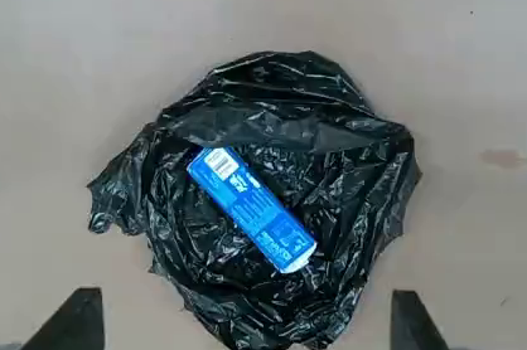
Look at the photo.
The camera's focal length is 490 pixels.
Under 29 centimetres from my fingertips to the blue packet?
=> No.
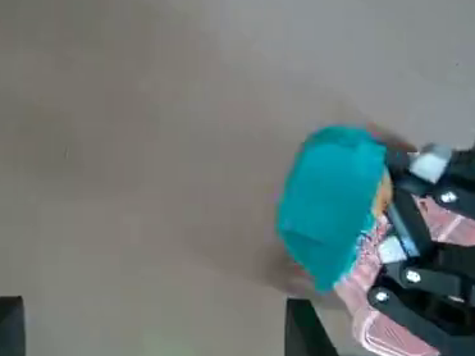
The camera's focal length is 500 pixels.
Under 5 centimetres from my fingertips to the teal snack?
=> No.
